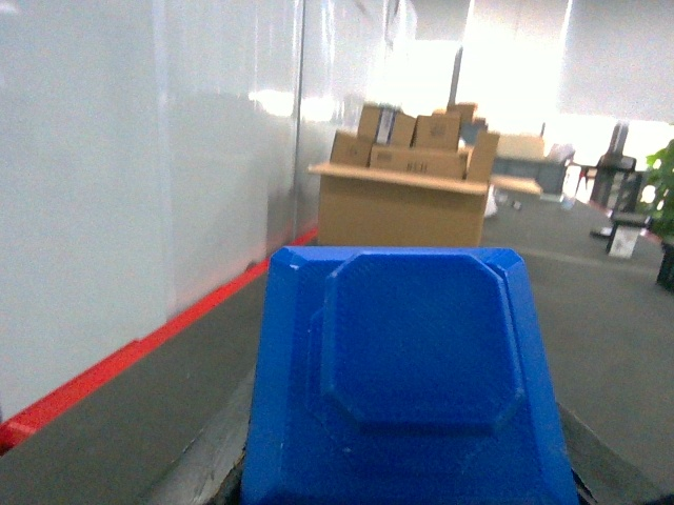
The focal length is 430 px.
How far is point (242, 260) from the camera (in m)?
1.05
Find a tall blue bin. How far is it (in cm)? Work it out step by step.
Position in the image: (403, 388)
Edges: (256, 376), (549, 376)
Size in pixels = 549 - 256 = 293 px
Actual size ≈ 4.7 cm
Distance from the camera = focal length · actual size / size in pixels = 430 · 4.7 / 293 = 6.9 cm
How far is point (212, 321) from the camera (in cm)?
80.6
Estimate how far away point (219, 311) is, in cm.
84.7
